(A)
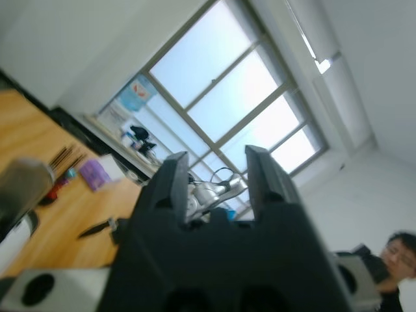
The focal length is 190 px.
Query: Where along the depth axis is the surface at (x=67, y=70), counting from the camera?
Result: 5.8 ft.
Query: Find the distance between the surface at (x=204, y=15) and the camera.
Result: 6.8 ft.
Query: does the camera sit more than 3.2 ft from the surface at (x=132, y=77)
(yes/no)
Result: Yes.
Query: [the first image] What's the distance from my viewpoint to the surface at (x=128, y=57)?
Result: 6.1 ft.
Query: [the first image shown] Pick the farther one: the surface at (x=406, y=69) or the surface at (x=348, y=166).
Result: The surface at (x=348, y=166).
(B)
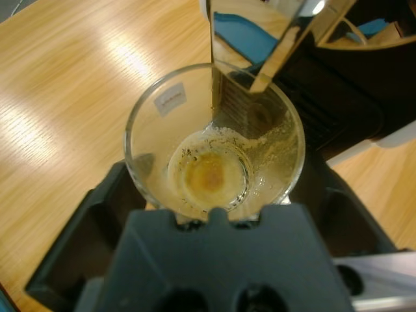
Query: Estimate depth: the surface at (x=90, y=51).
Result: 0.8 ft.
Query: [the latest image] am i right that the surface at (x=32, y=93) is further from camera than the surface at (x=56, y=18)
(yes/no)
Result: No.
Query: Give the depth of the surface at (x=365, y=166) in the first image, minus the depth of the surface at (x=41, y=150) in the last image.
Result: 7.7 ft.
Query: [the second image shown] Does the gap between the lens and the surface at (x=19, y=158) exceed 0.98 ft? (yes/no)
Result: No.
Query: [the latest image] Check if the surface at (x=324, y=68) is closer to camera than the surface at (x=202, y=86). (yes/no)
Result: Yes.
